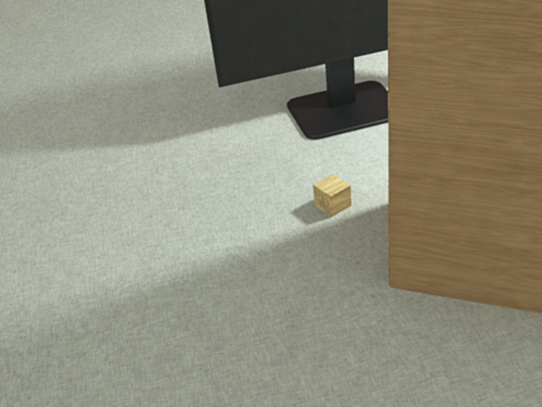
Q1. Quick one: depth of the point at 251,213?
A1. Approximately 4.2 feet.

Q2. Find the depth of the monitor near 301,44.
A2. Approximately 4.6 feet.

Q3. the depth at the point at 502,278?
A3. Looks like 3.3 feet.

Q4. Tell me the distance from the viewpoint to the block near 332,195.
A4. Somewhere near 4.0 feet.

Q5. Looking at this photo, what's the depth of the point at 468,270?
A5. Roughly 3.3 feet from the viewpoint.

Q6. Give me the range from the camera to the point at 436,272.
A6. 3.4 feet.

Q7. What's the distance to the point at 381,196 from the camera position?
A7. It's 4.2 feet away.

Q8. Work out how far the point at 250,202 is from the camera's viewpoint.
A8. The camera is 4.3 feet from the point at 250,202.

